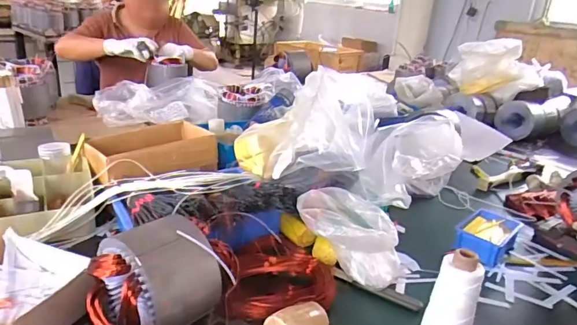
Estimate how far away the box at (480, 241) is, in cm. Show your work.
Edges: (458, 223), (513, 248)
True size ≈ 12.6 cm
Apparent size = √((513 − 458)² + (248 − 223)²) = 60 px
Focal length ≈ 440 px
Depth = focal length × true size / apparent size = 440 × 12.6 / 60 = 92.4 cm
